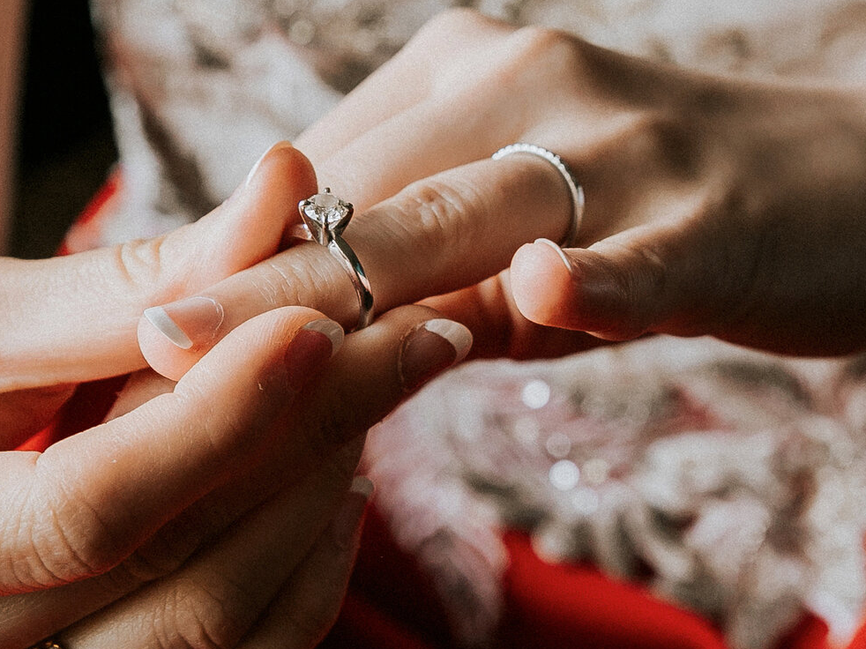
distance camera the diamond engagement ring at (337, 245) 0.243 meters
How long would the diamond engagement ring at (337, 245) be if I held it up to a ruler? 0.022 meters
